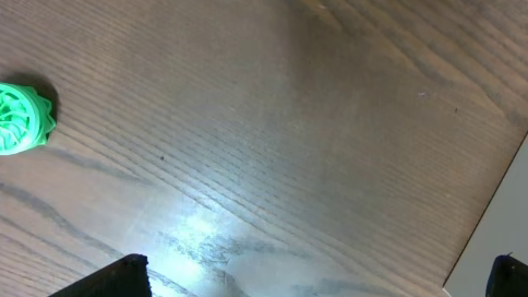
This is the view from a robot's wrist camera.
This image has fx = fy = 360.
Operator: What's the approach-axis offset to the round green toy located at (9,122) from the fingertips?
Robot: Roughly 162 mm
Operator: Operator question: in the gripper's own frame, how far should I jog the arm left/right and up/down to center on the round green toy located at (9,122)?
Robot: Left: 218 mm, down: 21 mm
